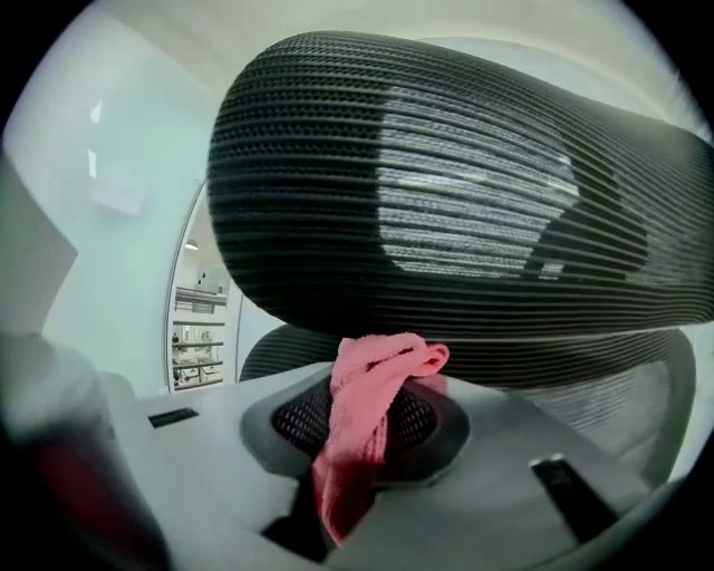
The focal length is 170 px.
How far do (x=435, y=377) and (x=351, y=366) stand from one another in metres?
0.04

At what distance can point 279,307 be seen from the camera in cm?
6.4

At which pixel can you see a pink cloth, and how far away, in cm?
(363, 413), 6.7 cm

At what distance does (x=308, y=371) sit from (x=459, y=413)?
7.6 cm

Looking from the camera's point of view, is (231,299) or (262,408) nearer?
(262,408)

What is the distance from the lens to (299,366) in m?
0.13

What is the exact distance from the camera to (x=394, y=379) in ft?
0.23

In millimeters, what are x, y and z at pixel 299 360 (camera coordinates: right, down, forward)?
(-50, 69, 131)

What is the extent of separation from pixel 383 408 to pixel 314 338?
8.0 centimetres

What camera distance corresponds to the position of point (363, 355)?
74 millimetres

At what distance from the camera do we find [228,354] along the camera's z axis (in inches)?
11.18

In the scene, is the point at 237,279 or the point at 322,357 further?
the point at 322,357

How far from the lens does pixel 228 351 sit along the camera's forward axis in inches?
11.22

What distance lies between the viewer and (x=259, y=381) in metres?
0.07

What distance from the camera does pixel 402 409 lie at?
0.07m

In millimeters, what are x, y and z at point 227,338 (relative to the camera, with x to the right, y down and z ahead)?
(-276, 123, 292)

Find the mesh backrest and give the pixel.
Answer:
[279,350]

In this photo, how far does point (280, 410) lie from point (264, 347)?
105 millimetres

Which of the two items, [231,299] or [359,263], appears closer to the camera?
[359,263]
